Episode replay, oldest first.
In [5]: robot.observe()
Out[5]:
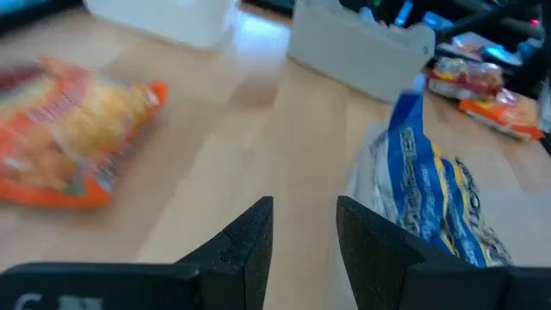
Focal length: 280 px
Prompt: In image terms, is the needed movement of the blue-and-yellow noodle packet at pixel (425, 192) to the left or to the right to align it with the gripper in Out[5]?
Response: left

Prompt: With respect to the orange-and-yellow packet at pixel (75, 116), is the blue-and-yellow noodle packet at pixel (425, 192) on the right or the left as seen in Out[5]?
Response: right

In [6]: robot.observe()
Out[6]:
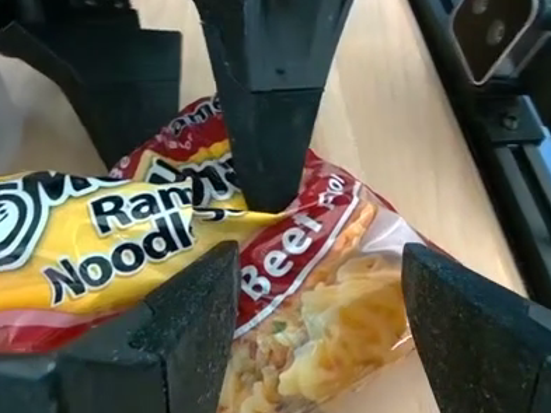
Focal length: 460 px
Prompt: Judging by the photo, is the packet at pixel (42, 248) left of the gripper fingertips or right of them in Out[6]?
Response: left

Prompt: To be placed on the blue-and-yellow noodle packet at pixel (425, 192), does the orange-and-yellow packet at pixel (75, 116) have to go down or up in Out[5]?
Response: down

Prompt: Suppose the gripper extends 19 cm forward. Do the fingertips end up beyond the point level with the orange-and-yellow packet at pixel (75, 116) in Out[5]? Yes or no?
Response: yes

